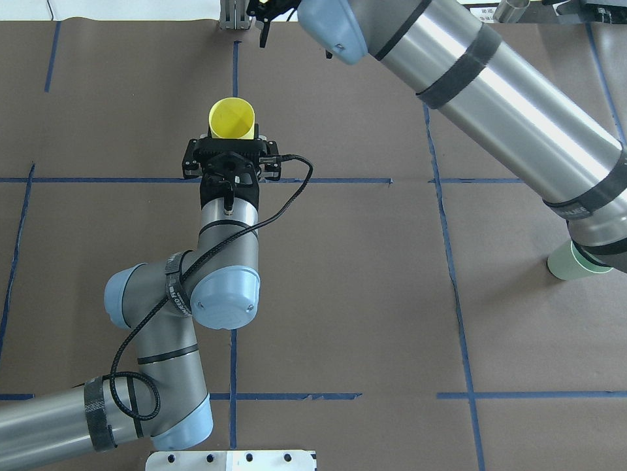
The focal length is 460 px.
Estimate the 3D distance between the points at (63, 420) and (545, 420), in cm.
74.0
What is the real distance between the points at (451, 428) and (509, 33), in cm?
86.2
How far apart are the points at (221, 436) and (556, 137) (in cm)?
61.4
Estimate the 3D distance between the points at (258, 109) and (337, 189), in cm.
24.0
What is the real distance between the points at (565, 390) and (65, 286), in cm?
87.5
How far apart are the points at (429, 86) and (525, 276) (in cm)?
58.9
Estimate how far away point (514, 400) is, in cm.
76.0
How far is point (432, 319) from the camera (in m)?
0.803
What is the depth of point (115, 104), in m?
0.959
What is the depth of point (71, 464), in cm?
71.4
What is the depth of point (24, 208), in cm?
87.1
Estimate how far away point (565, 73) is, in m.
0.987
